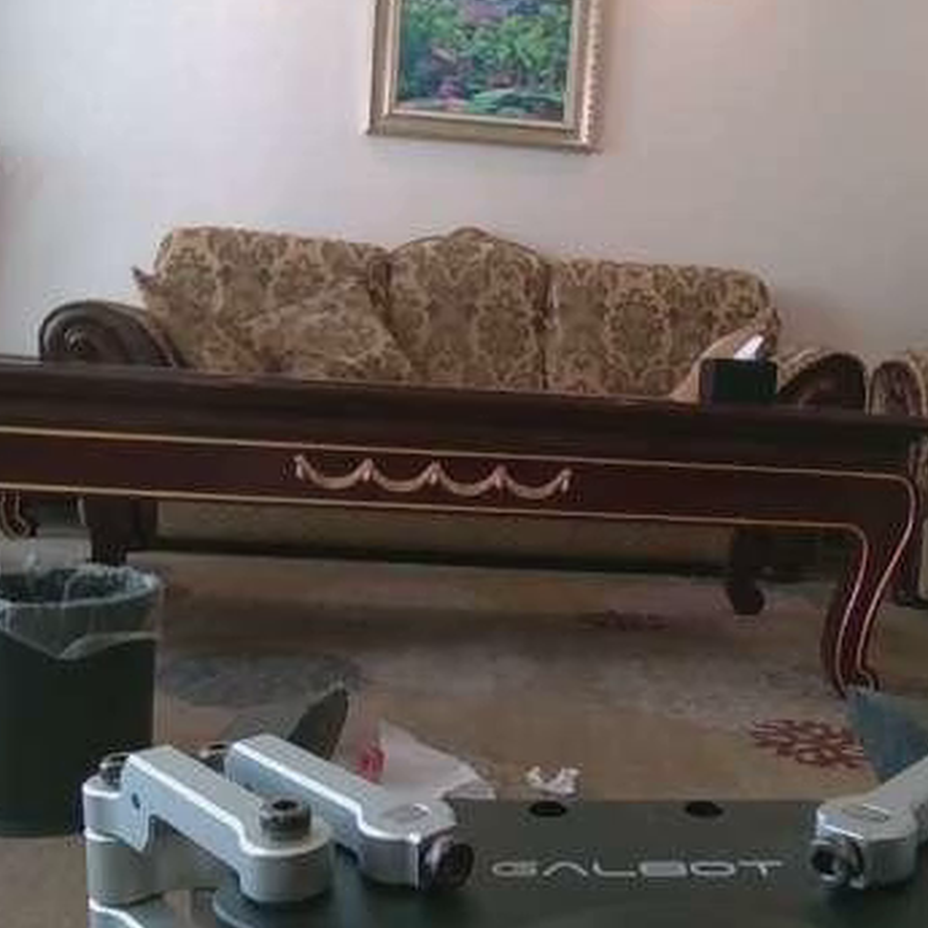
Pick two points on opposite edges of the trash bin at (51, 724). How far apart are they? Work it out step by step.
Physical size ~ 32.6 cm
Opposite edges: (45, 835), (61, 571)
Size in pixels = sqrt((61 - 45)**2 + (835 - 571)**2) = 264 px
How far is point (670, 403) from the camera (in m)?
1.67
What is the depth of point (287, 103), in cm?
367.9
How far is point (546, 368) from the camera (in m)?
3.52
